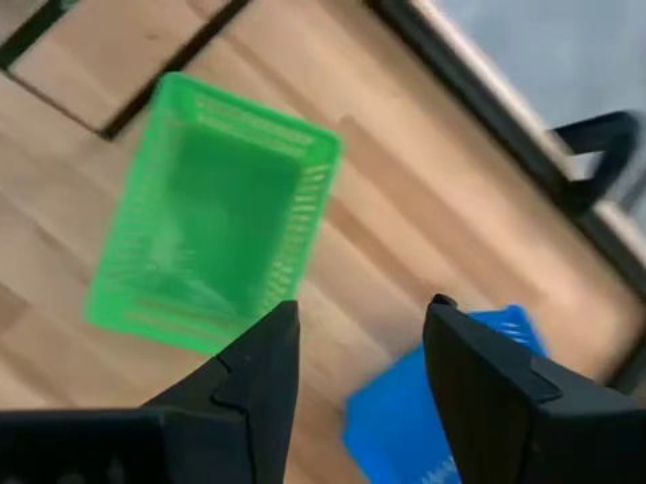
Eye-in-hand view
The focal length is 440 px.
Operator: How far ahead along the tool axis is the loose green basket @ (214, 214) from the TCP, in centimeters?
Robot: about 20.6 centimeters
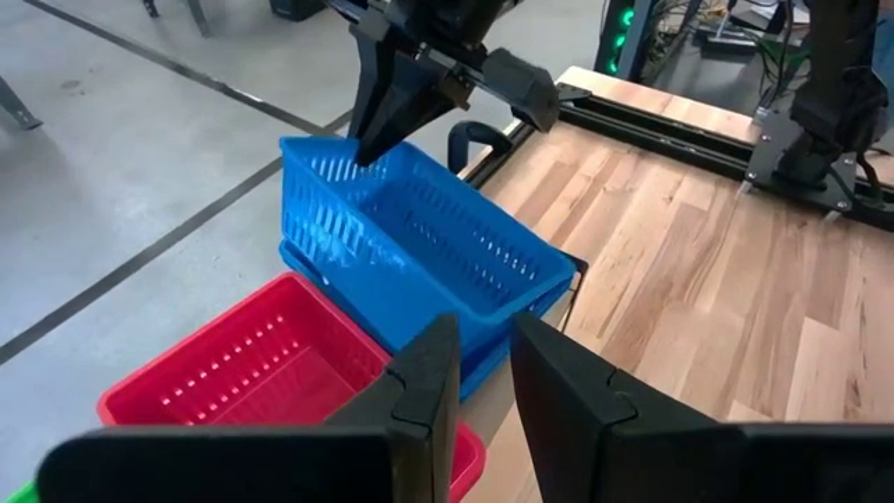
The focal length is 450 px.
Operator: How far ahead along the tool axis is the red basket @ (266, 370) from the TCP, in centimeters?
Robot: about 14.2 centimeters
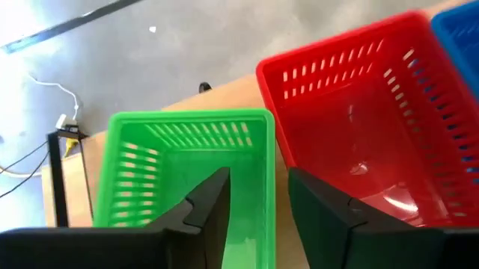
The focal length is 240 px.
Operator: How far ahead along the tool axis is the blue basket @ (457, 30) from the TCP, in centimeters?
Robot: about 9.3 centimeters
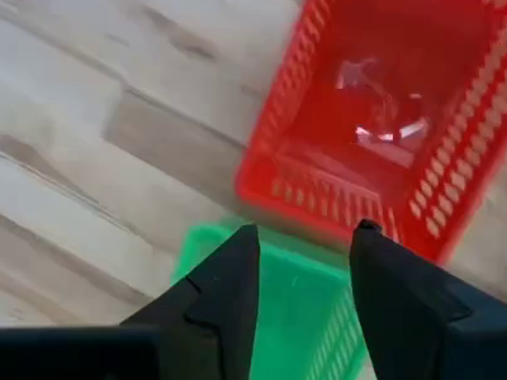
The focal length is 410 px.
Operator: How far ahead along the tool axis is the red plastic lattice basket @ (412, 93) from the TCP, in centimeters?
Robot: about 14.4 centimeters
